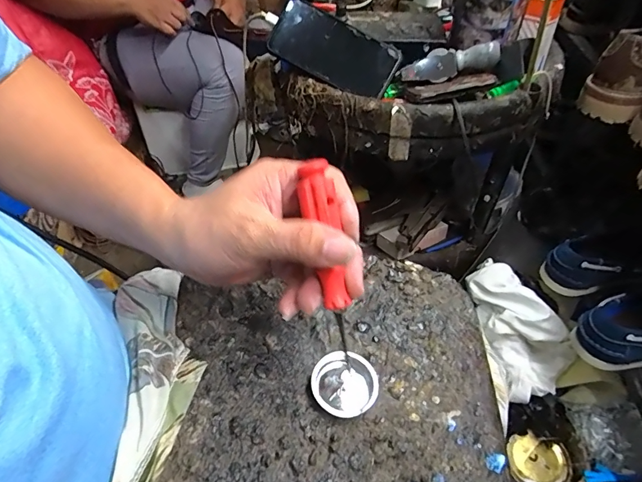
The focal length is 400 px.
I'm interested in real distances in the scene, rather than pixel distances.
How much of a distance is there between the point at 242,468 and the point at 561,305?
0.623 m

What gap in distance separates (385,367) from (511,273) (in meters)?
0.429

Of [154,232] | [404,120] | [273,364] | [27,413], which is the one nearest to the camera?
[27,413]

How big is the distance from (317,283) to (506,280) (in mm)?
489

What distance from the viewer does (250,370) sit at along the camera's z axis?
289 millimetres

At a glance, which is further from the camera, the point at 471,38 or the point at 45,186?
the point at 471,38

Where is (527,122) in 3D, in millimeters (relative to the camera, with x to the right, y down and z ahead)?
(257, -147, 493)

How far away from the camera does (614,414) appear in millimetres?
565

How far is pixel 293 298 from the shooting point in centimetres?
25.2

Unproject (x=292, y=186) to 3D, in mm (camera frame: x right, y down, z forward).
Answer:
(-18, -34, 251)

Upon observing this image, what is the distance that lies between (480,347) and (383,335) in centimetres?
8.3

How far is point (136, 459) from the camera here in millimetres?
224

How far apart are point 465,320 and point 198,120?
0.864m

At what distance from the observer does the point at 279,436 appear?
0.261m

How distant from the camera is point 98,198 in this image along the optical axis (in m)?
0.274

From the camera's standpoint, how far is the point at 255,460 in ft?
0.814

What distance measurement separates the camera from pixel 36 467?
0.175 meters

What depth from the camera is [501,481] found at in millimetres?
263

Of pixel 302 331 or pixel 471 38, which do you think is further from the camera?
pixel 471 38

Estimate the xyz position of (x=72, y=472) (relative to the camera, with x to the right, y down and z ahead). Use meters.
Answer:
(-0.120, 0.112, 0.193)

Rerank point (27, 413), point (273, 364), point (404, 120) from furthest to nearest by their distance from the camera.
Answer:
point (404, 120) > point (273, 364) > point (27, 413)

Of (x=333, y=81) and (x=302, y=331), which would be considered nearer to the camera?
(x=302, y=331)

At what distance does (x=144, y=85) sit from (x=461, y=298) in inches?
37.69
